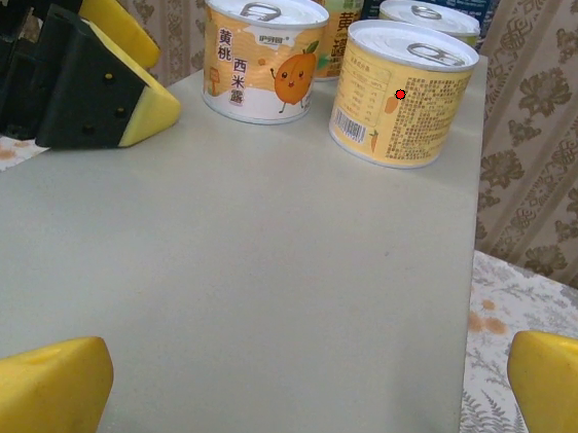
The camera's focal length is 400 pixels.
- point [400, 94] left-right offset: 1.9 inches to the right
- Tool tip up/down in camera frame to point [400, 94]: Up
